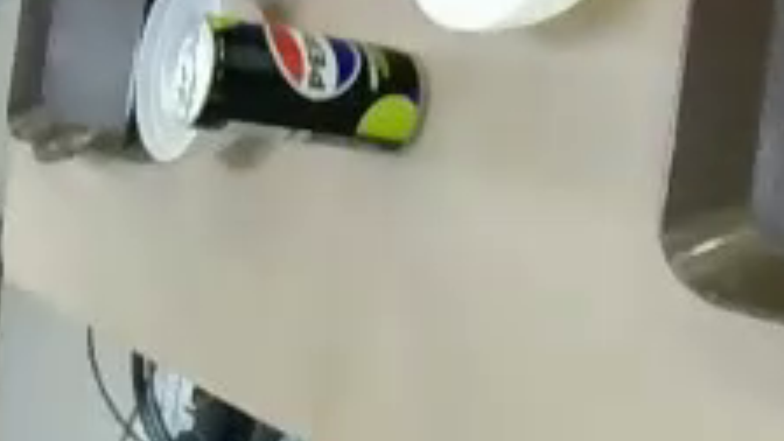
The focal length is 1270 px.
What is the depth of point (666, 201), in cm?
42.6
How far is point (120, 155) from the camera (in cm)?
86.8
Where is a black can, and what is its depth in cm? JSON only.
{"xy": [243, 75], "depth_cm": 53.0}
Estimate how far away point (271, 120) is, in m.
0.550
